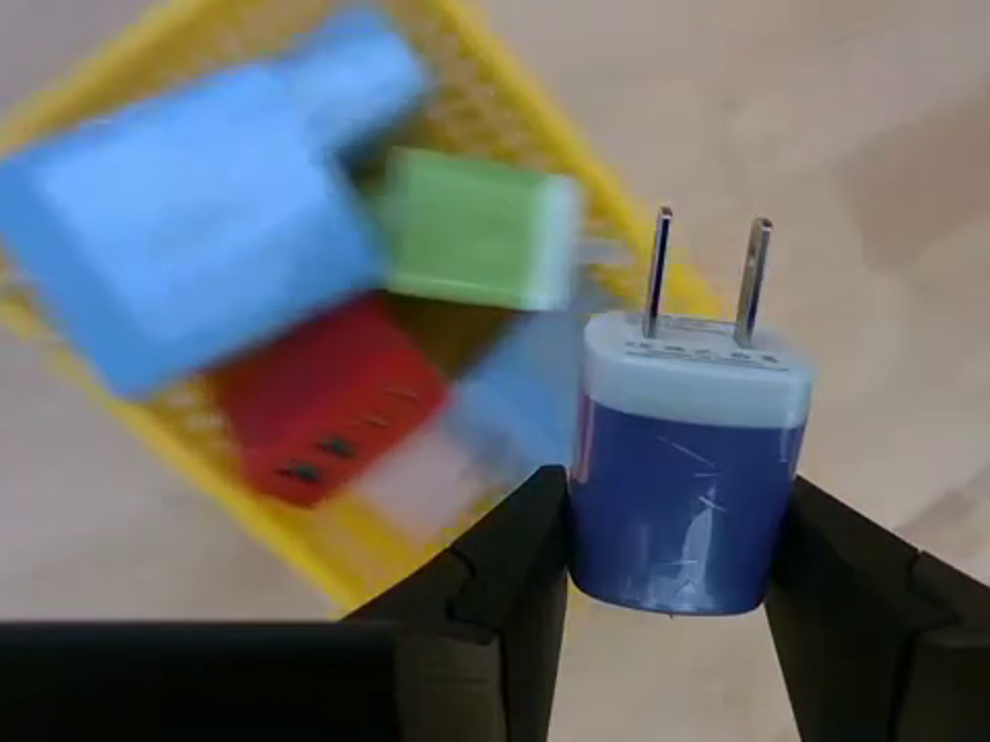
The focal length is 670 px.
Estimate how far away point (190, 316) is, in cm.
12.6
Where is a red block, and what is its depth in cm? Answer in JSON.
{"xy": [339, 388], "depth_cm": 14.6}
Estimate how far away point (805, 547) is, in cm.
8.1
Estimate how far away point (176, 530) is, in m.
0.194
